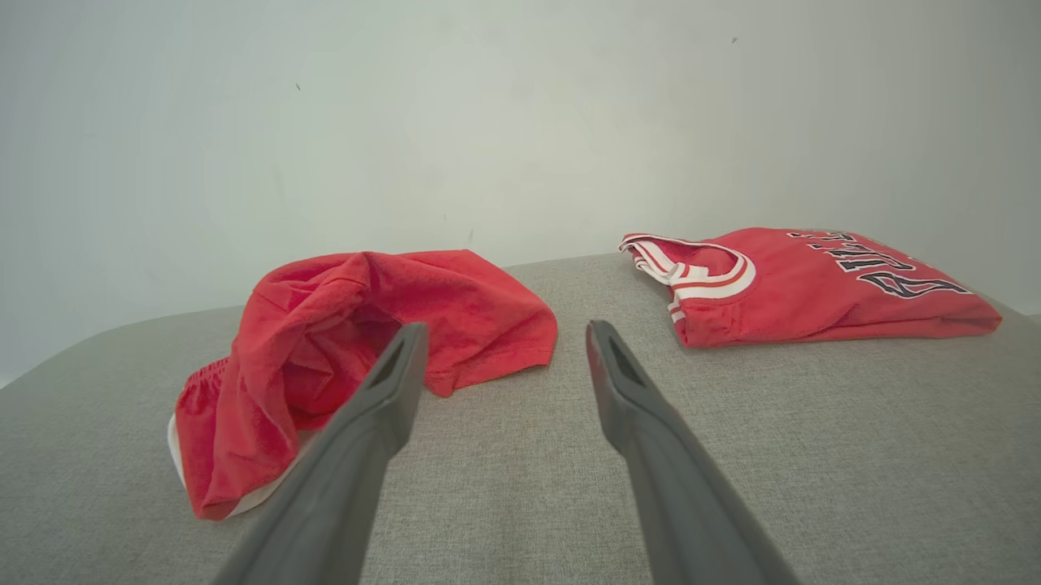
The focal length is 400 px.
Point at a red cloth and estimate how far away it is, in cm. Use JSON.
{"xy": [330, 305], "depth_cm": 20.8}
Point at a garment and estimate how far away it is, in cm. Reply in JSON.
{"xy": [771, 285], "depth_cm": 28.3}
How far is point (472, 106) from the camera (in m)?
0.545
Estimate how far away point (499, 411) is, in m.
0.255
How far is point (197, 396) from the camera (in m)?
0.246
